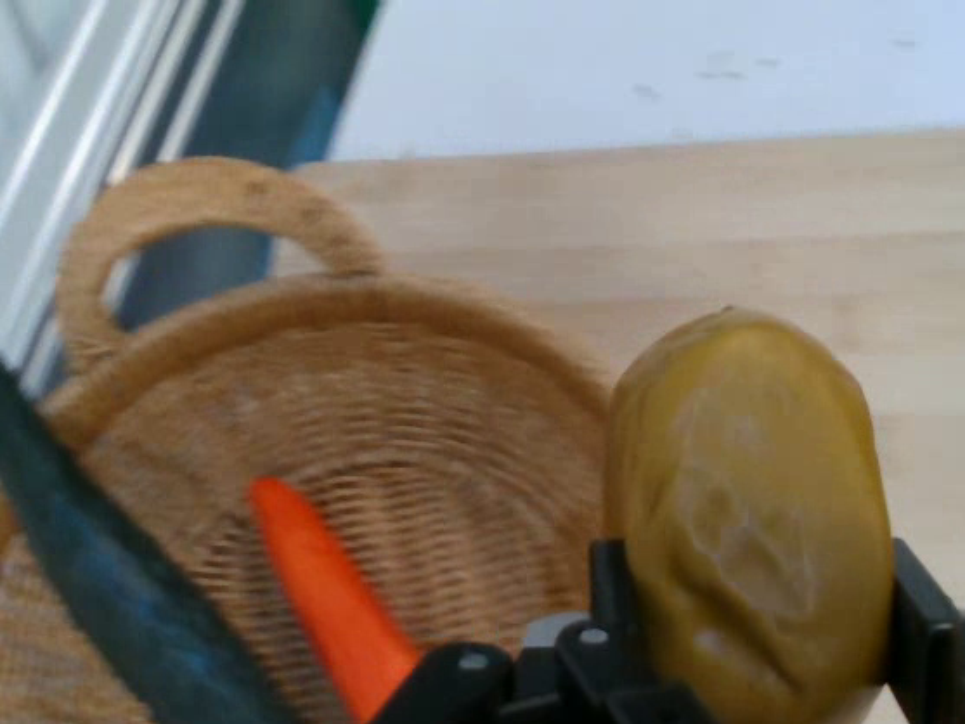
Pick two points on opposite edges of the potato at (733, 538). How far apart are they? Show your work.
True span: about 4.2 cm
Opposite edges: (628, 558), (887, 511)
Apparent span = sqrt((887 - 628)^2 + (558 - 511)^2) = 263 px
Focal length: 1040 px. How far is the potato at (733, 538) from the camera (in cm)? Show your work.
Distance from the camera = focal length * true span / apparent span = 1040 * 4.2 / 263 = 16.6 cm
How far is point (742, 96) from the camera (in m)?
0.465
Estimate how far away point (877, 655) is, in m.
0.160
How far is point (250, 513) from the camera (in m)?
0.400
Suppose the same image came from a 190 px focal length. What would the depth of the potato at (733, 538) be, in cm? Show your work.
Distance from the camera = focal length * true span / apparent span = 190 * 4.2 / 263 = 3.0 cm
